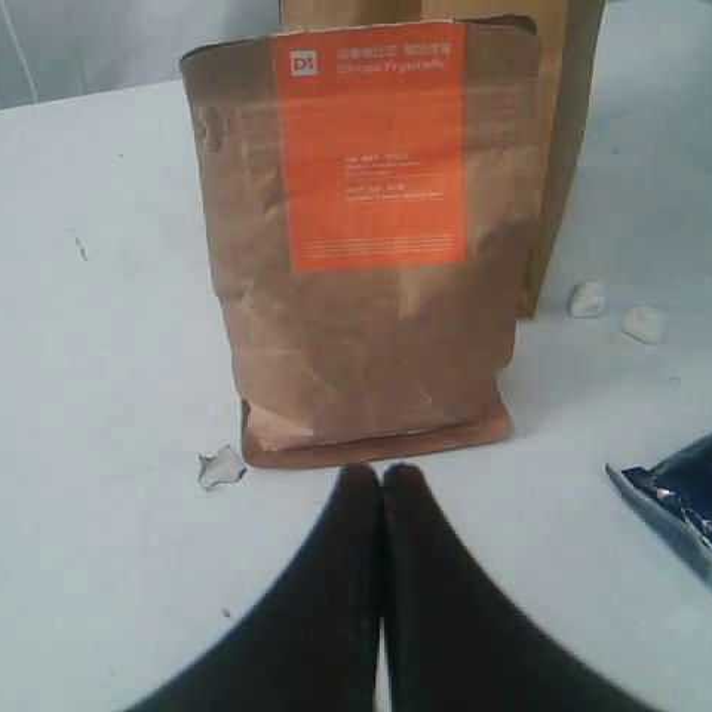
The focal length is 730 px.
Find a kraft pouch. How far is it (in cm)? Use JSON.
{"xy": [374, 238], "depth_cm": 25.7}
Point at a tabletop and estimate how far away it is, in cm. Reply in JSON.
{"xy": [46, 371], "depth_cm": 36.5}
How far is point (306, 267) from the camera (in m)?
0.261
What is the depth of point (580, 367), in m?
0.363
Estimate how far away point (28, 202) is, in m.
0.486
